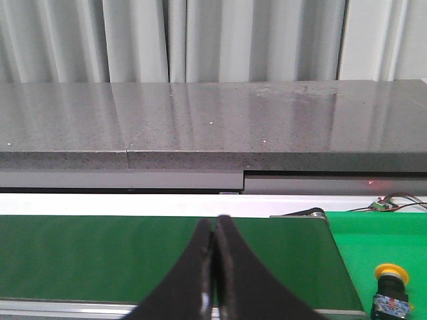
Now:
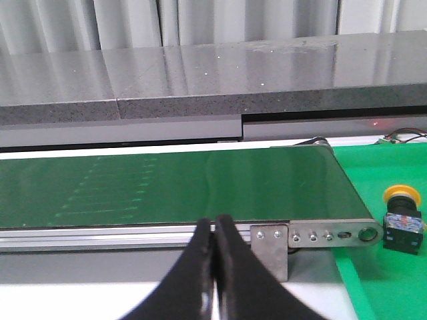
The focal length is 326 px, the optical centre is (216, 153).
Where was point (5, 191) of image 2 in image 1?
[20, 253]
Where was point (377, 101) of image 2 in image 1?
[373, 166]
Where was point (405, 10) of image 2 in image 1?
[403, 60]
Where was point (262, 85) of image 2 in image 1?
[264, 142]
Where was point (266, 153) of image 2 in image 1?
[265, 223]
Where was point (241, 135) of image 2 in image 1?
[242, 188]
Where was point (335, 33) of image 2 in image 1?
[336, 77]
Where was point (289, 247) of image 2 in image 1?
out of view
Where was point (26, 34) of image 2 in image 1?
[39, 64]
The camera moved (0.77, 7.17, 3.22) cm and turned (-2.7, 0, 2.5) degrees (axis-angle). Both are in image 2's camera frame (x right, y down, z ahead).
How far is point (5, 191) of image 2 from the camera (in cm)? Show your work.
In image 1: (20, 253)
Lens distortion: small
Corrected for the turn = (20, 253) rotated by (2.7, 0, -2.5) degrees = (27, 245)
Shift in y = 245 - 191 = 54 px
Pixels from centre = 245 - 153 = 92 px
Depth = (focal length * move down - pixels from centre * move ahead) / shift = (326 * 7.17 - 92 * 3.22) / 54 = (2337.42 - 296.24) / 54 = 2041.18 / 54 = 37.8 cm
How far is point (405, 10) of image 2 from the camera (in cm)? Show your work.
In image 1: (403, 60)
Lens distortion: small
Corrected for the turn = (403, 60) rotated by (2.7, 0, -2.5) degrees = (401, 35)
Shift in y = 35 - 10 = 25 px
Pixels from centre = 35 - 153 = -118 px
Depth = (focal length * move down - pixels from centre * move ahead) / shift = (326 * 7.17 - (-118) * 3.22) / 25 = (2337.42 - (-379.96)) / 25 = 2717.38 / 25 = 108.7 cm
